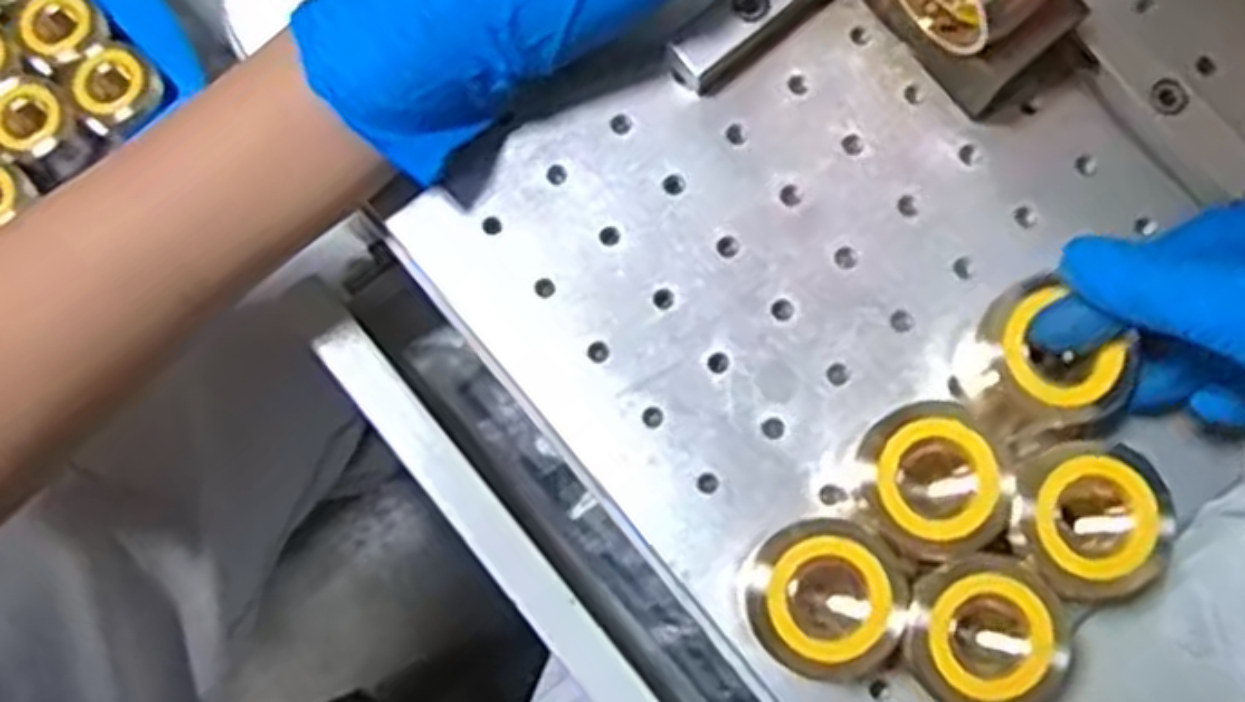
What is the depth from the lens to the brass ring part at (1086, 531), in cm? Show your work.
Edges: (1096, 442), (1096, 602)
Real size across the line of sight ~ 4.3 cm
Size in pixels = 602 - 442 = 160 px
Focal length ~ 1250 px
Distance = focal length * real size / size in pixels = 1250 * 4.3 / 160 = 33.6 cm
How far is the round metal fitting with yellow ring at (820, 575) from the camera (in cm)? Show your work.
Edges: (744, 600), (909, 600)
Real size across the line of sight ~ 4.4 cm
Size in pixels = 909 - 744 = 165 px
Distance = focal length * real size / size in pixels = 1250 * 4.4 / 165 = 33.3 cm
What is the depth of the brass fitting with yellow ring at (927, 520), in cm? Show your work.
Edges: (930, 401), (930, 562)
Real size across the line of sight ~ 4.4 cm
Size in pixels = 562 - 401 = 161 px
Distance = focal length * real size / size in pixels = 1250 * 4.4 / 161 = 34.2 cm
